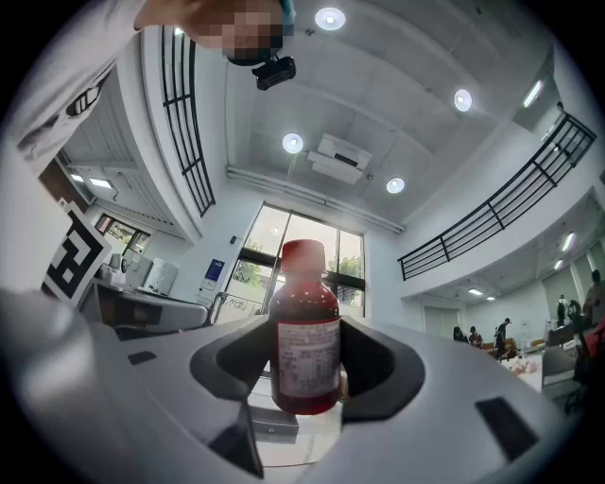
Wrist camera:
| pixel (279, 145)–pixel (233, 262) distance (m) | 3.67 |
| distance camera to pixel (351, 251) (m) | 4.40 |
| camera-nearest of pixel (322, 121) and pixel (339, 225) | pixel (322, 121) |
| more remote of pixel (286, 228) and pixel (233, 262) | pixel (286, 228) |
| depth reading for pixel (402, 291) (m) | 3.77 |
